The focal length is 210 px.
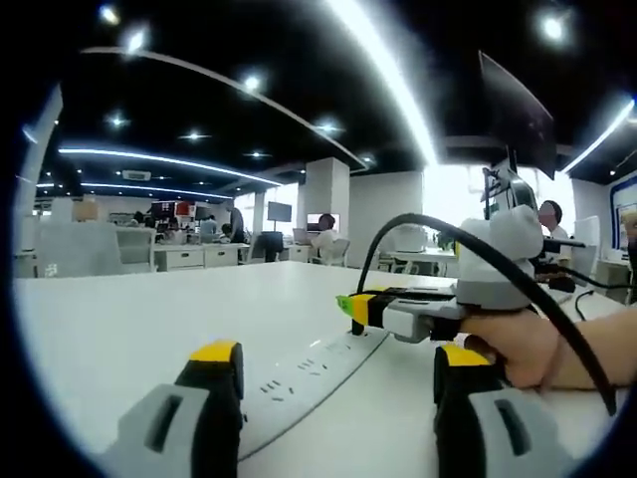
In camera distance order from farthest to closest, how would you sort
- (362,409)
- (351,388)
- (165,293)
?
(165,293), (351,388), (362,409)

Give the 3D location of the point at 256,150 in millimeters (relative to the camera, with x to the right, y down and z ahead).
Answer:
(-1754, -2116, 4147)

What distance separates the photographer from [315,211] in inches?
173.87

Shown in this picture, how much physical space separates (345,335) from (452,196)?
481.8cm

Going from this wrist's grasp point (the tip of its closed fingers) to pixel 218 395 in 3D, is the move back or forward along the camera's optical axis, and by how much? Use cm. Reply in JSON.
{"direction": "back", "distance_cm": 5.3}

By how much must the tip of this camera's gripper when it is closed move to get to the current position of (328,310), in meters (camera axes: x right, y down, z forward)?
(-0.006, 0.052, 0.196)

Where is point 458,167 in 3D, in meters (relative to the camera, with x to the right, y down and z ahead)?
(2.815, -1.761, 3.950)

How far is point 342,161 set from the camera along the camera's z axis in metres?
4.867

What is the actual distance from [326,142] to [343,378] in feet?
14.445

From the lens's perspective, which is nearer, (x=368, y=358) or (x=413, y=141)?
(x=368, y=358)

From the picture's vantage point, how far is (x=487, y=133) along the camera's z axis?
2.631 meters

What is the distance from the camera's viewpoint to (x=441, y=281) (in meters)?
0.546

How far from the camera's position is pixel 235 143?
3.692m

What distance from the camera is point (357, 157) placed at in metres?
4.320

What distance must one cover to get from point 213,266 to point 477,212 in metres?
4.774

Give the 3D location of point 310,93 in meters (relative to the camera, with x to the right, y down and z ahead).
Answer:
(-0.342, -2.123, 2.363)

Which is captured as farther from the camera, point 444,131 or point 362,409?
point 444,131

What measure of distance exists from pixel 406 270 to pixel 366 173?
4022 mm

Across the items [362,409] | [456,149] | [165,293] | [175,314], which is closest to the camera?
[362,409]

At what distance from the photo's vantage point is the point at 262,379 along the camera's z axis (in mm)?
135

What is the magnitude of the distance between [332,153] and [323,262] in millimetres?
2643

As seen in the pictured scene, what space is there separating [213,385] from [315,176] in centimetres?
465.0

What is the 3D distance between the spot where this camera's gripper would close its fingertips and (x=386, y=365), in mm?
87

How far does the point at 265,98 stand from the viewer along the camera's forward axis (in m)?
2.116

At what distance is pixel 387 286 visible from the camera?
19.45 inches

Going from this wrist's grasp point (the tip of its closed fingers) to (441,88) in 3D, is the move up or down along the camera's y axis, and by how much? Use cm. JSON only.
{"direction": "up", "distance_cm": 214.6}

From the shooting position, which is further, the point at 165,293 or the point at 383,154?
the point at 383,154
